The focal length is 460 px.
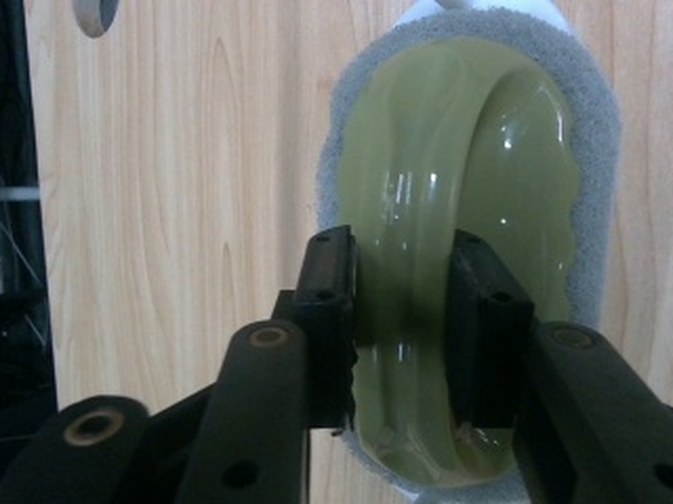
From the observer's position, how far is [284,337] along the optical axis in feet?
0.244

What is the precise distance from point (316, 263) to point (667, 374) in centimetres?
11.8

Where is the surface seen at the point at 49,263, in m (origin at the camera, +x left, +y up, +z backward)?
(0.210, -0.008, -0.340)

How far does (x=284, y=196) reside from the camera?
0.207 m

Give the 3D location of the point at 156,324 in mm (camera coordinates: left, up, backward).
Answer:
(107, -43, -274)

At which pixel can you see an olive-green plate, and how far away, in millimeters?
[453,190], 92 millimeters

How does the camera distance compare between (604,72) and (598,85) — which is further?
(604,72)

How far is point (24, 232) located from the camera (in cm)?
166.0

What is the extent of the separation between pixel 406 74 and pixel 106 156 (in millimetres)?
242

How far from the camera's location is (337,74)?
184 mm

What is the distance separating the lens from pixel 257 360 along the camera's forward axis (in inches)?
2.69

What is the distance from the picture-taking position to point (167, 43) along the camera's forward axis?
0.786ft

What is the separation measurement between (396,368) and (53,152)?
31.7cm

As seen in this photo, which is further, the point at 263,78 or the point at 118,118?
the point at 118,118

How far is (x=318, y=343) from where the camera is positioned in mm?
78

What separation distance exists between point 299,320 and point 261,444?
2.7 centimetres

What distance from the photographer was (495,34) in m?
0.108
